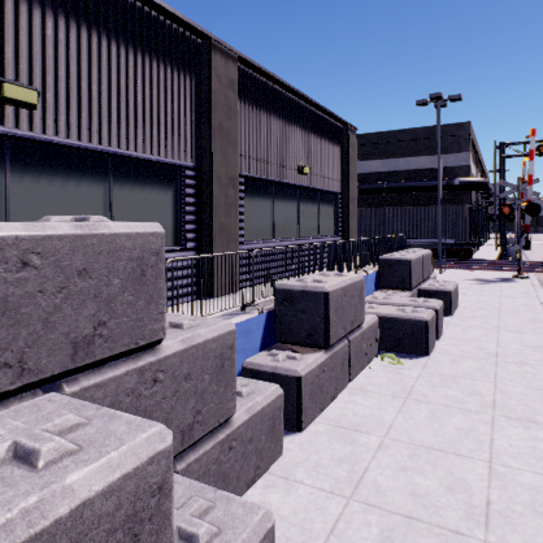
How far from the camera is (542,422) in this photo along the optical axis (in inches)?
238

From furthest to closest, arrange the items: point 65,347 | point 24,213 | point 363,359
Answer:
point 363,359 > point 24,213 > point 65,347

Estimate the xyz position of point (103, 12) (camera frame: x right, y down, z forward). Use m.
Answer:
(-2.46, -3.81, 5.73)

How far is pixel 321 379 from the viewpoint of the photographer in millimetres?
6445

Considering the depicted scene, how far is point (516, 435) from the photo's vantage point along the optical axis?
225 inches

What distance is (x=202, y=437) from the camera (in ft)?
13.1

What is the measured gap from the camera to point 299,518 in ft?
14.1

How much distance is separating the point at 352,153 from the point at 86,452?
14503 millimetres

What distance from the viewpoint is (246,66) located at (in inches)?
352

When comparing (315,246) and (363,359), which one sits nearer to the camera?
(363,359)

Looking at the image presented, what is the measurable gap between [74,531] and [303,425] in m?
4.53

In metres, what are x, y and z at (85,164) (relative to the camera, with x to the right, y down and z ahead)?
(-2.65, -1.56, 5.86)

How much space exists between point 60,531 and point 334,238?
42.8 ft

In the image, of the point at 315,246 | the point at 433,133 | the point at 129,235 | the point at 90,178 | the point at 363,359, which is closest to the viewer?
the point at 129,235

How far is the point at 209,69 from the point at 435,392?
7.07m

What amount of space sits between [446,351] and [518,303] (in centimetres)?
717

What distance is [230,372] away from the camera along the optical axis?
14.1ft

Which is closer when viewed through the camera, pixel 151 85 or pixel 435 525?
pixel 435 525

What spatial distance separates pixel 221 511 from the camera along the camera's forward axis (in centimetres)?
311

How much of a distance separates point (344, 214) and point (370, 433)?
32.9 feet

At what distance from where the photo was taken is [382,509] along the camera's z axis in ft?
14.4

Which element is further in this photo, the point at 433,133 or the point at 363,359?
the point at 433,133

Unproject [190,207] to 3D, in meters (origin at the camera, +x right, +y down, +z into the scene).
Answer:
(-1.50, -1.23, 7.68)
